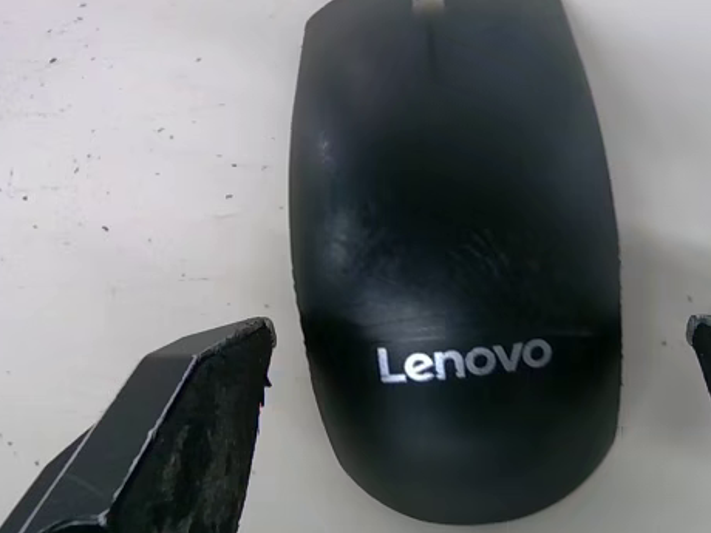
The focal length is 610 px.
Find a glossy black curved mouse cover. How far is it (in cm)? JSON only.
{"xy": [452, 218], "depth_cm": 9.6}
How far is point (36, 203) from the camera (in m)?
0.130
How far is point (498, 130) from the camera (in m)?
0.102
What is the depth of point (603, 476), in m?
0.101
